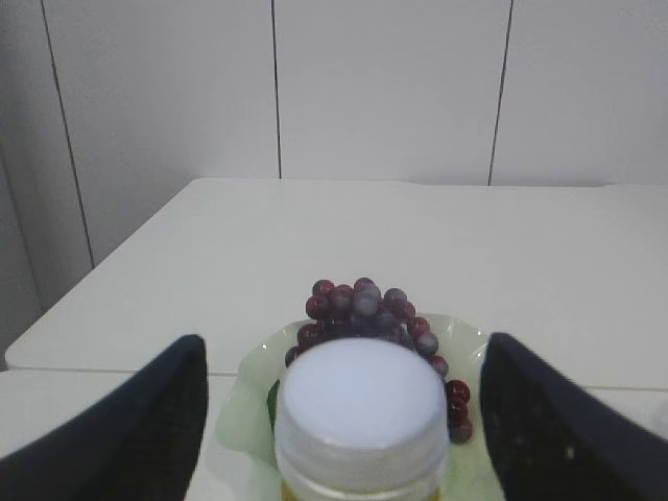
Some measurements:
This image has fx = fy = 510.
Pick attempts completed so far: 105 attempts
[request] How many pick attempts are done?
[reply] 105 pick attempts have been completed so far.
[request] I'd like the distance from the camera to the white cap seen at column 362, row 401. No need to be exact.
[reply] roughly 12 cm
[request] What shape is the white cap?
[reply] Round, like a short cylinder
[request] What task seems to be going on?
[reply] The gripper seems to be moving a bottle with a white cap near or over a plate.
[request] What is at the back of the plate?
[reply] It is a bunch of dark purple grapes.
